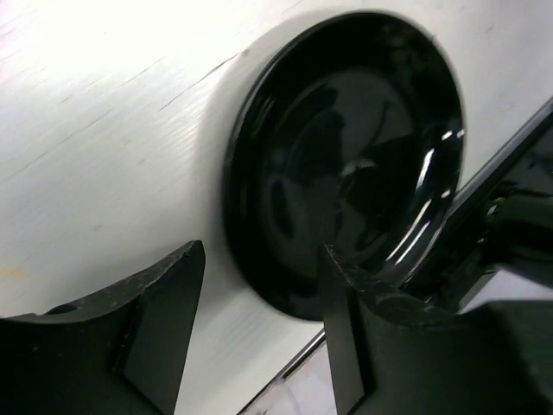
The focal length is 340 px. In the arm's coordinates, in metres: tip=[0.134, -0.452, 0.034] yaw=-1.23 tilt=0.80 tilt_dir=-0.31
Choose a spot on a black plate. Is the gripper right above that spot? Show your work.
Black plate: at (346, 146)
Spot straight below the gripper: (248, 243)
Gap right in the image ≈ 0.058 m
Gap up in the image ≈ 0.041 m
Image right, in the arm's axes = (cos(yaw), sin(yaw)) = (cos(-1.23), sin(-1.23)) = (0.334, -0.942)
Image up, in the arm's axes = (-sin(yaw), cos(yaw)) = (0.942, 0.334)
Move = gap right × image right + gap up × image up = 0.058 × (0.334, -0.942) + 0.041 × (0.942, 0.334) = (0.058, -0.041) m
Goal = tip + move = (0.134, -0.452) + (0.058, -0.041) = (0.192, -0.493) m
Distance to move = √(0.058² + (-0.041)²) = 0.071 m
Lined up (within 0.02 m)? 0.071 ≥ 0.02, so no
